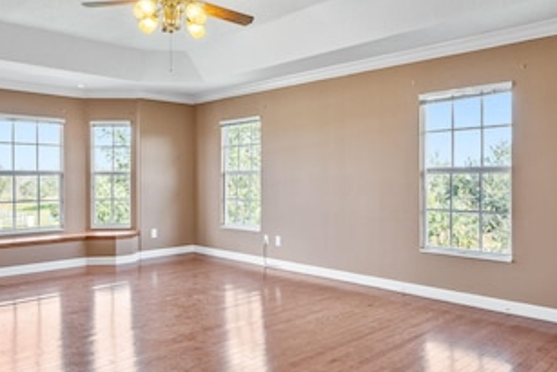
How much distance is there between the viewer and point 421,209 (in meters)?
5.18

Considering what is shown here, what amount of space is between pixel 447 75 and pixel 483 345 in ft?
8.69

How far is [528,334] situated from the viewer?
390cm

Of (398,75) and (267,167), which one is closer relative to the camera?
(398,75)

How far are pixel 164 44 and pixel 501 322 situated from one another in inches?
188

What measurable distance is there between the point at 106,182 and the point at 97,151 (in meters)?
0.48

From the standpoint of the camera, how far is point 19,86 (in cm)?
696

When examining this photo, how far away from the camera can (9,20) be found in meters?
5.12

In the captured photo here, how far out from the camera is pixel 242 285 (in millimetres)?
5938

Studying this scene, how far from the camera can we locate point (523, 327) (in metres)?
4.09

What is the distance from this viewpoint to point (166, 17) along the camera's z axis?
3567mm

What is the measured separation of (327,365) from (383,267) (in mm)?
2352

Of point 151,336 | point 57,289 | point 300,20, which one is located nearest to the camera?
point 151,336

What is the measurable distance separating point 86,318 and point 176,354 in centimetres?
144

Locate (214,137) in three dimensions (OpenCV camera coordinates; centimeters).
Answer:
(-98, -78, 792)

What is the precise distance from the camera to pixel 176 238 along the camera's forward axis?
8.15 meters

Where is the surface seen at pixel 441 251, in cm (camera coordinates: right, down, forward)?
(168, 66, 501)

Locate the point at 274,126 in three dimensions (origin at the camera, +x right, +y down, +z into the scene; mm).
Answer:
(-30, -834, 6872)

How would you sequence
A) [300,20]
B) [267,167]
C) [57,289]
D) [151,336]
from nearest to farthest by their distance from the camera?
[151,336] < [300,20] < [57,289] < [267,167]

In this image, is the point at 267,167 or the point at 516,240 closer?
the point at 516,240

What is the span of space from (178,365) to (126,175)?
4805mm

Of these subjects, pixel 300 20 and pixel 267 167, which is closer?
pixel 300 20

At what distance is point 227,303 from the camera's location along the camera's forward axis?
5.14 metres
